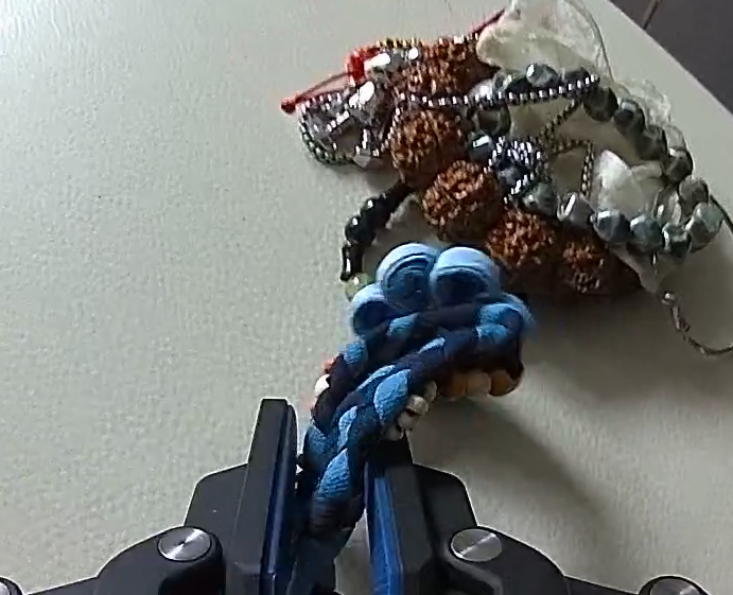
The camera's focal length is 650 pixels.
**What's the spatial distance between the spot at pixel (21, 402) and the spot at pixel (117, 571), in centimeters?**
Approx. 7.3 cm

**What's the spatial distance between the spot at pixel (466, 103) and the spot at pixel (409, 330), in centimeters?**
Approx. 6.9 cm

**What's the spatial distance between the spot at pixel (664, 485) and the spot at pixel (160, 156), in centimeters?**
Approx. 15.6 cm

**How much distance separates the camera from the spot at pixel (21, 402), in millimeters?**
Approx. 129 mm

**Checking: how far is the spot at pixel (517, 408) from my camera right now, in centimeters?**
Approx. 14.8 cm

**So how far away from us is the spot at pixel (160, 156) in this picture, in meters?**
Approx. 0.168 m

